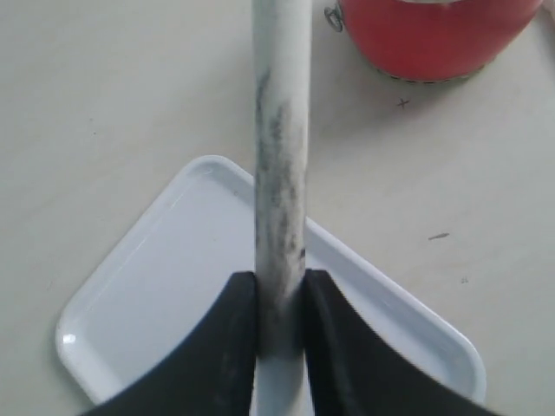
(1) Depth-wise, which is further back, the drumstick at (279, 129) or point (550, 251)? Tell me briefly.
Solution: Probably point (550, 251).
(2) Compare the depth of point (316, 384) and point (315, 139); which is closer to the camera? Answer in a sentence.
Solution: That would be point (316, 384).
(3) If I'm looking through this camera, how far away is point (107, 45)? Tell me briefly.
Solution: About 43.2 cm from the camera.
